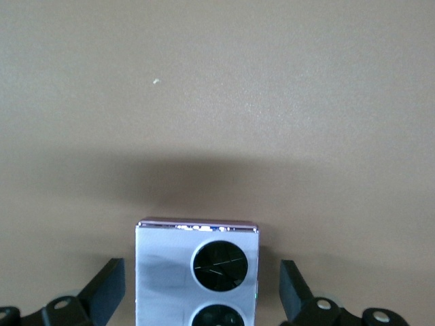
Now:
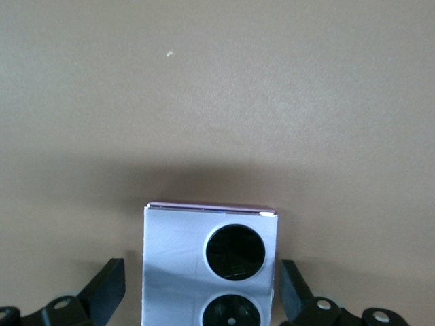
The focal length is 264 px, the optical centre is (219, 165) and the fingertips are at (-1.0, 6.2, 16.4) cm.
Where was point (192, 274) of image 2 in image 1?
[180, 286]
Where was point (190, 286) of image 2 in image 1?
[180, 297]
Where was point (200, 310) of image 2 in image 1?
[189, 319]
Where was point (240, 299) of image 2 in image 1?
[225, 308]
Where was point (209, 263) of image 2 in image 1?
[197, 276]
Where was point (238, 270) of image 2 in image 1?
[224, 282]
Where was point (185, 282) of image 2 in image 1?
[174, 294]
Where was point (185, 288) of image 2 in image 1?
[175, 299]
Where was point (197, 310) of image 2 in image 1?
[186, 319]
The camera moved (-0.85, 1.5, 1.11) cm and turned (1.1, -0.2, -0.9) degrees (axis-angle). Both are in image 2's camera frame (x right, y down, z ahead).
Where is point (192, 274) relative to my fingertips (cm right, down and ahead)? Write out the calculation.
Same point in image 1: (180, 286)
Lens distortion: small
Without the rotation = (180, 286) rotated by (-1.1, 0.2, 0.9) degrees = (179, 291)
Parallax in y = 291 - 274 = 17 px
Pixels from centre = 291 - 165 = 126 px
Depth = (focal length × move down - pixels from centre × move ahead) / parallax = (264 × 1.5 - 126 × 1.11) / 17 = (396 - 139.86) / 17 = 256.14 / 17 = 15.1 cm
Right of the camera = (x - centre x) × depth / focal length = (192 - 219) × 15.1 / 264 = -1.5 cm
Down from the camera = (y - centre y) × depth / focal length = (274 - 165) × 15.1 / 264 = 6.2 cm
From the fingertips = (right, down, depth) - fingertips = (-1.5, 6.2, 15.1) - (-1.0, 6.2, 16.4) = (-0.5, 0.0, -1.3) cm
Between the fingers? yes
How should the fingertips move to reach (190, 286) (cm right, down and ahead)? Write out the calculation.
Same point in image 1: (180, 297)
Lens distortion: small
Without the rotation = (180, 297) rotated by (-1.1, 0.2, 0.9) degrees = (178, 303)
Parallax in y = 303 - 286 = 17 px
Pixels from centre = 303 - 165 = 138 px
Depth = (focal length × move down - pixels from centre × move ahead) / parallax = (264 × 1.5 - 138 × 1.11) / 17 = (396 - 153.18) / 17 = 242.82 / 17 = 14.3 cm
Right of the camera = (x - centre x) × depth / focal length = (190 - 219) × 14.3 / 264 = -1.6 cm
Down from the camera = (y - centre y) × depth / focal length = (286 - 165) × 14.3 / 264 = 6.6 cm
From the fingertips = (right, down, depth) - fingertips = (-1.6, 6.6, 14.3) - (-1.0, 6.2, 16.4) = (-0.6, 0.4, -2.1) cm
Between the fingers? yes
